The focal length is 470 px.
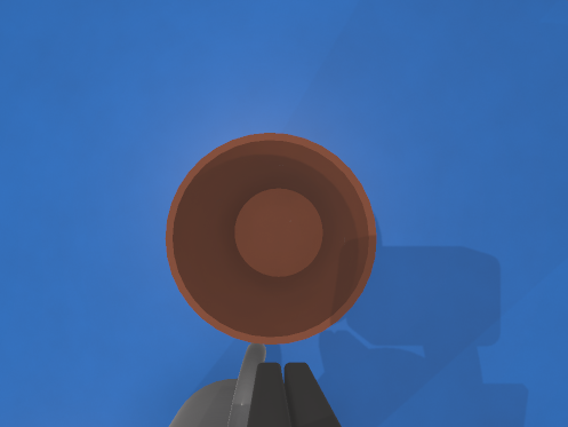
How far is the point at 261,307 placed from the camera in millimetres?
223

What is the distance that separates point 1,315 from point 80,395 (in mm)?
72

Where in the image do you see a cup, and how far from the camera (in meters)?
[271, 238], 0.283 meters

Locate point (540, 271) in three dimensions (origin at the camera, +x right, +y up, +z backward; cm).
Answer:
(14.8, -3.4, -28.3)

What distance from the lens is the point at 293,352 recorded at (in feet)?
0.938

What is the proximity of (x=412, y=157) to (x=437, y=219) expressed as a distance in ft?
0.130

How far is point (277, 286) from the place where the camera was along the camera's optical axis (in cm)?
26.1

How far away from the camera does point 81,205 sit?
11.45 inches

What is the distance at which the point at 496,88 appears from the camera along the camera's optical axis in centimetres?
28.5

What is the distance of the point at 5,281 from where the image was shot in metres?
0.291

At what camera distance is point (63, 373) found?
11.40 inches

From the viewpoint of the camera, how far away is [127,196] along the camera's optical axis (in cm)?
29.0

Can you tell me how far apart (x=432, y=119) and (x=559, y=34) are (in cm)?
8.7

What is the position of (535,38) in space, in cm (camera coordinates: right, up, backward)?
(14.7, 10.3, -28.5)
